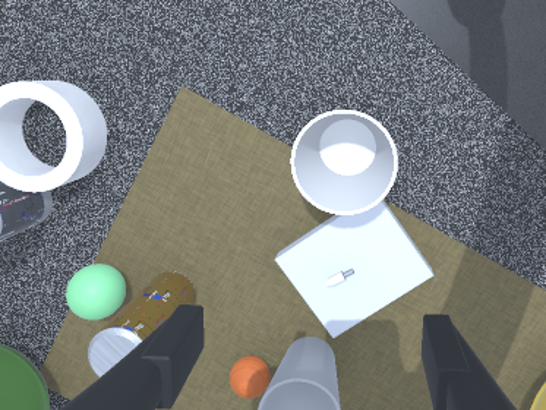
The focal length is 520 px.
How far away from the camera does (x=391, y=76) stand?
501 mm

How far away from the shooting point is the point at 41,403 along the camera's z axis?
0.651m

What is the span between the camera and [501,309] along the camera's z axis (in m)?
0.542

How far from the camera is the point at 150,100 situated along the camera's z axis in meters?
0.551

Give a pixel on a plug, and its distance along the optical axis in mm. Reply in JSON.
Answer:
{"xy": [338, 278], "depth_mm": 530}

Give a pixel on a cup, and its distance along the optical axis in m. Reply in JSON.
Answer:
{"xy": [344, 161], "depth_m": 0.527}

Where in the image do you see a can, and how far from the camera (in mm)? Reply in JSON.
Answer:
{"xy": [139, 319], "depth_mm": 489}

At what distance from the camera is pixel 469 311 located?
0.548 meters

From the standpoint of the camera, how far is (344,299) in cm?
54.6

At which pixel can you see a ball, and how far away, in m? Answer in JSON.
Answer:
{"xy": [249, 377], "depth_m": 0.566}

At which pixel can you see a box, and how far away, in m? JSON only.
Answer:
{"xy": [357, 251], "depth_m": 0.530}

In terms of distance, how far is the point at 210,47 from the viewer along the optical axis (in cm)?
52.6

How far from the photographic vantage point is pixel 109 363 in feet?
1.561
